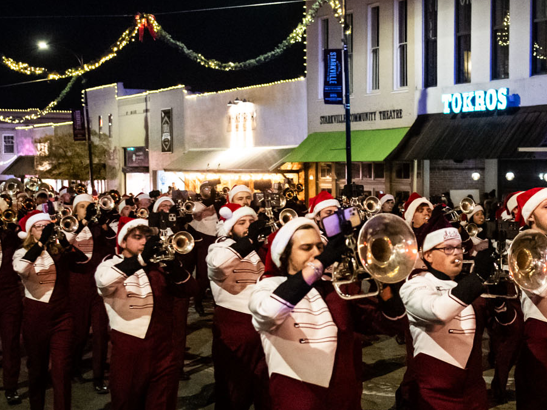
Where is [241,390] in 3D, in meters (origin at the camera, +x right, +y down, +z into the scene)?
(-0.25, 1.51, 7.18)

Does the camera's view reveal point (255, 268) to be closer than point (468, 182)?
Yes

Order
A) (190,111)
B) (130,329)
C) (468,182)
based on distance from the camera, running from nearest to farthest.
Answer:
(130,329) < (468,182) < (190,111)

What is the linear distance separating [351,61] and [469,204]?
1666cm

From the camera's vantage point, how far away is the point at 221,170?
36.8 m

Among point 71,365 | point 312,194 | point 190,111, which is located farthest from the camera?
point 190,111

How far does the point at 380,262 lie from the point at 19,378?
6622 millimetres

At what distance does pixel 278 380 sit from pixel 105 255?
676 centimetres

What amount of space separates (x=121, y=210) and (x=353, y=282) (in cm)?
1057

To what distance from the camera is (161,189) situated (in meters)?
44.0

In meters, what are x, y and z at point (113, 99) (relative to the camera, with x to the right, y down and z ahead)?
(-8.58, -5.71, 50.47)

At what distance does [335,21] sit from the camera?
101 feet

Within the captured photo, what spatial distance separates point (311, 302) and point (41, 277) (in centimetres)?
455

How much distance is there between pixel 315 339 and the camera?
4436 mm

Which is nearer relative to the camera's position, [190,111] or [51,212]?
[51,212]

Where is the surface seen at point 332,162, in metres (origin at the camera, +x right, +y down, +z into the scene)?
(2.04, -1.45, 30.31)

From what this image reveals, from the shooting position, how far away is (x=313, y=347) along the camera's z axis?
442cm

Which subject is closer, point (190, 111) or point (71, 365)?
point (71, 365)

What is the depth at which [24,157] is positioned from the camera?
7035 cm

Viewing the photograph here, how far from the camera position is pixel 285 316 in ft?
14.7

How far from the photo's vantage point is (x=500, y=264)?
5719mm

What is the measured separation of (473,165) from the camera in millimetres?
25136

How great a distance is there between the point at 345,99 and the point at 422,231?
54.1 ft
